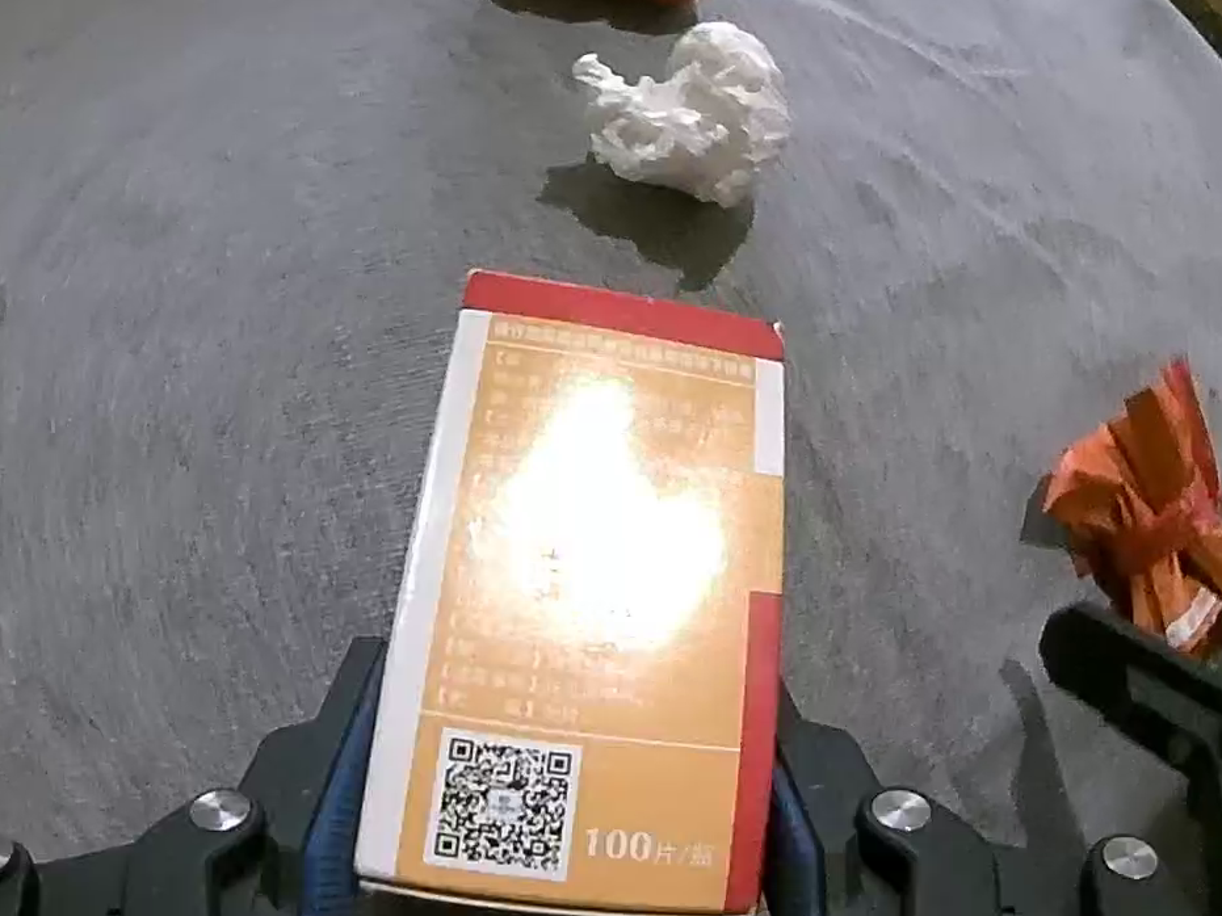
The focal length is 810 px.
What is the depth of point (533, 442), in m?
0.102
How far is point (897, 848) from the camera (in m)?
0.071
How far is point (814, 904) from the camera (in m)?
0.070
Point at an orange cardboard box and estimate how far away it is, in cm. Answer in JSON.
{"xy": [596, 588], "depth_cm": 9.5}
